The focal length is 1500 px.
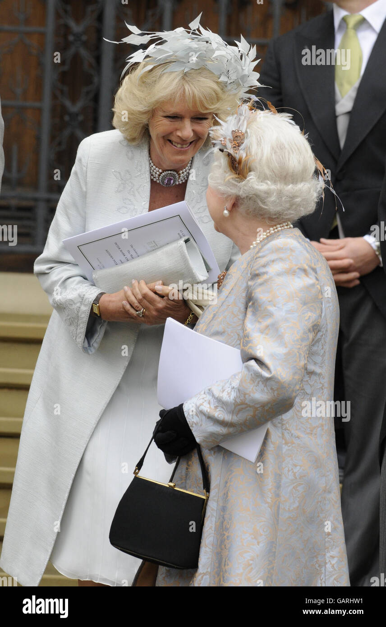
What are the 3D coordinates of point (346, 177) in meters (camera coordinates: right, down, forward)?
(0.61, -0.54, 5.95)

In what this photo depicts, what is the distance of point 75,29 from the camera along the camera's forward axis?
35.8 ft

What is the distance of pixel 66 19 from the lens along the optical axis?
11.0 m

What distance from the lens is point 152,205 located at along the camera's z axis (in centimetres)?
494

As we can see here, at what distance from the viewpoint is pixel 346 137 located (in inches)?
234

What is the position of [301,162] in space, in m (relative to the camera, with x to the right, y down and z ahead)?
(0.27, -0.37, 3.73)

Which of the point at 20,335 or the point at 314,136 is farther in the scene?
the point at 20,335

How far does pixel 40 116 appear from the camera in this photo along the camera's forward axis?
1177cm

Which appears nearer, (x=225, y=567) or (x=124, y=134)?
(x=225, y=567)

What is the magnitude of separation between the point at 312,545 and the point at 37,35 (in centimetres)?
867

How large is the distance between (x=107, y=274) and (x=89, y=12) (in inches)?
269

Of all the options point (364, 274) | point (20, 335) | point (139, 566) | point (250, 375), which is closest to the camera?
point (250, 375)

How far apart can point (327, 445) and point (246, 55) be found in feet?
4.71

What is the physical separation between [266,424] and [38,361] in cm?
156

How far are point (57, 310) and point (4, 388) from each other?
12.1ft

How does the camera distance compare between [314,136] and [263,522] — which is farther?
[314,136]

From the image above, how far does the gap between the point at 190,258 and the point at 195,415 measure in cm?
83

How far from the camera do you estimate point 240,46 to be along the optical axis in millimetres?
4711

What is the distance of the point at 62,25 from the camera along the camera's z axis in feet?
38.1

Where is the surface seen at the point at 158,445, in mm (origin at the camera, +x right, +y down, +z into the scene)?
(-89, 337, 3836)

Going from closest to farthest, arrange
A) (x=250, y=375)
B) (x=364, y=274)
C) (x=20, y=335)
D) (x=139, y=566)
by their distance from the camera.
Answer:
(x=250, y=375) → (x=139, y=566) → (x=364, y=274) → (x=20, y=335)

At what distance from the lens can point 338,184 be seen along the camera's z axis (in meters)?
5.99

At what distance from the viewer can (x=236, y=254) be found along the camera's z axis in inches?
196
